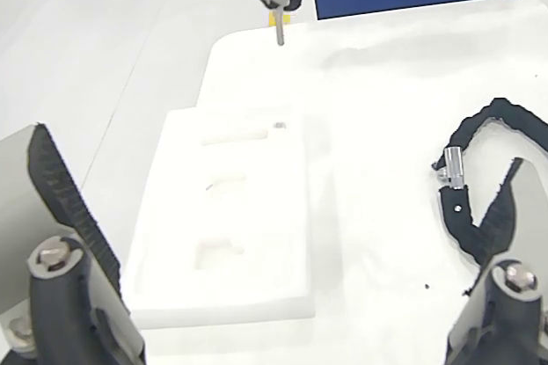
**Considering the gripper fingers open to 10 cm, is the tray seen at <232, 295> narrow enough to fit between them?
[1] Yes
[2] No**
2

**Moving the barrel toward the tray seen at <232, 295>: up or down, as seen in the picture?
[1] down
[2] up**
1

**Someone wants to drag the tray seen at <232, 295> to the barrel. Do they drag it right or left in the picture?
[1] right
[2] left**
1

